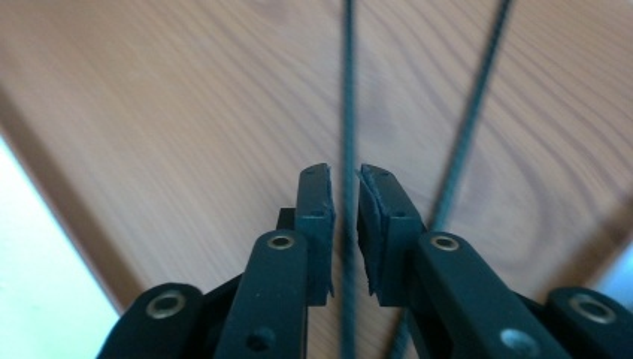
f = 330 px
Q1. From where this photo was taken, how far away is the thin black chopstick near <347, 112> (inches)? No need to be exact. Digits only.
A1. 6

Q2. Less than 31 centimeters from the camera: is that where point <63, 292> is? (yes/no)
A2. Yes.

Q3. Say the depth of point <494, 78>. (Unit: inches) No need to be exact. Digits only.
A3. 6

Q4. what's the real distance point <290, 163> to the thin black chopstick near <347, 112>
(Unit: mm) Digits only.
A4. 33

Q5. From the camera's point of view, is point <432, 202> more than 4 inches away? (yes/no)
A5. Yes.

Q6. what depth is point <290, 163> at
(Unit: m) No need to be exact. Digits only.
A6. 0.14

